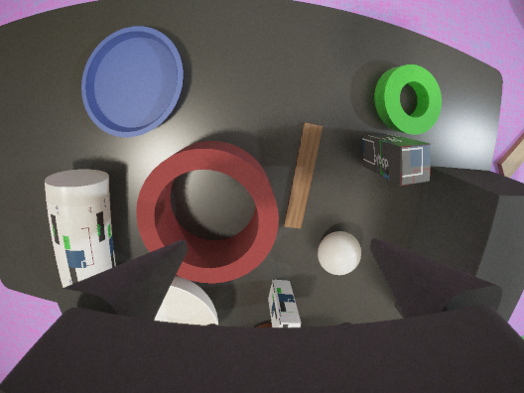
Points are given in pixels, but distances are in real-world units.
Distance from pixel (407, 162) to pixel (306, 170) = 0.088 m
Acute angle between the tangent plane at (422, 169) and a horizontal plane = 0°
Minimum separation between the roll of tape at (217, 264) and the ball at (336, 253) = 0.049 m
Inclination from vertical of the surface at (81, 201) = 50°
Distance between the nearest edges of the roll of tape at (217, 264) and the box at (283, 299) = 0.046 m
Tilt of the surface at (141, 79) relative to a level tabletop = 0°
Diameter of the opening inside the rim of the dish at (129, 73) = 0.083 m
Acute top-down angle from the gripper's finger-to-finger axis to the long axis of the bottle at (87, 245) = 81°
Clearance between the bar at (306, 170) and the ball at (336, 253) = 0.022 m
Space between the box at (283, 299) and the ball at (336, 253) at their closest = 0.038 m
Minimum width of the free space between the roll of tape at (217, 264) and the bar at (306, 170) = 0.014 m
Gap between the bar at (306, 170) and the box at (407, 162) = 0.038 m
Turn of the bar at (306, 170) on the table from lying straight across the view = 81°
